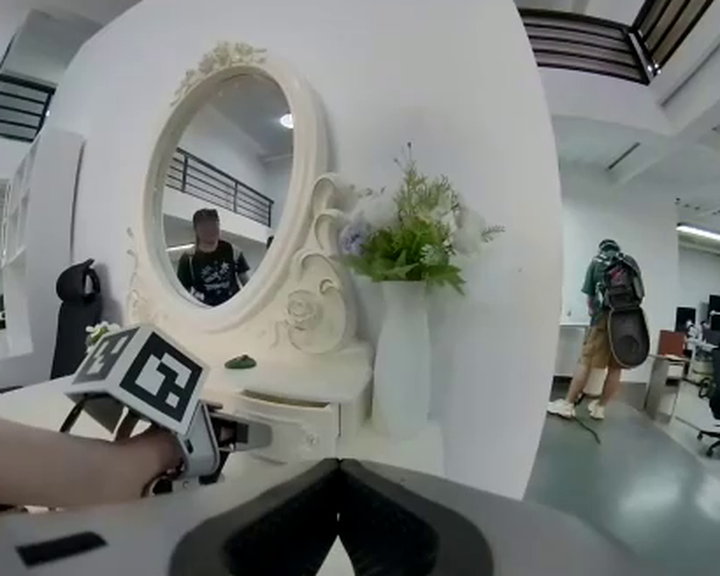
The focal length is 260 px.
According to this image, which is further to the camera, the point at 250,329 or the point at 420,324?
the point at 250,329

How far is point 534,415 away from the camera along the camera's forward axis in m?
0.379

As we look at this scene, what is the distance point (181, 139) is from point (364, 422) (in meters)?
0.835

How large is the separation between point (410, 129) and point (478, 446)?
579mm

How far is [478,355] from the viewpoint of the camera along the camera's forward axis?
412 mm

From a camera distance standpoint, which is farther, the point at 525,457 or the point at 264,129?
the point at 264,129

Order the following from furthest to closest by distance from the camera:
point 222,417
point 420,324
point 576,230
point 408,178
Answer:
point 576,230
point 420,324
point 408,178
point 222,417

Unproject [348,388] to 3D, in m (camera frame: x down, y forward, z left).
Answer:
(0.137, 0.341, 0.015)

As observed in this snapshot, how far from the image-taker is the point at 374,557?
63mm

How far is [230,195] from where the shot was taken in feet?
1.811

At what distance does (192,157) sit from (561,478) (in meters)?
2.331

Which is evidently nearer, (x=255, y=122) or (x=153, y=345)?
(x=153, y=345)

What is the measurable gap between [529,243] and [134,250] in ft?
2.949

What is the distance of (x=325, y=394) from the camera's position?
320 millimetres

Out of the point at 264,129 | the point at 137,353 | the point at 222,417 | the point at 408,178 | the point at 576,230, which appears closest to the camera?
the point at 137,353

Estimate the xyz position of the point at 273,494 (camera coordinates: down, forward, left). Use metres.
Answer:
(0.065, 0.066, 0.027)

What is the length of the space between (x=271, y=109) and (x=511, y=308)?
0.617 meters

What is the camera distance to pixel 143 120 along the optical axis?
617mm

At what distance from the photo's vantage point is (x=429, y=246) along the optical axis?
323 millimetres

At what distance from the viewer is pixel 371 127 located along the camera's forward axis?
1.539 feet

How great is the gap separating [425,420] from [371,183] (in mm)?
414

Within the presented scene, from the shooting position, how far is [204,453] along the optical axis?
0.490 ft

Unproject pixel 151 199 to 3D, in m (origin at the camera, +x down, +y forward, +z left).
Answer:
(-0.260, 0.595, 0.552)
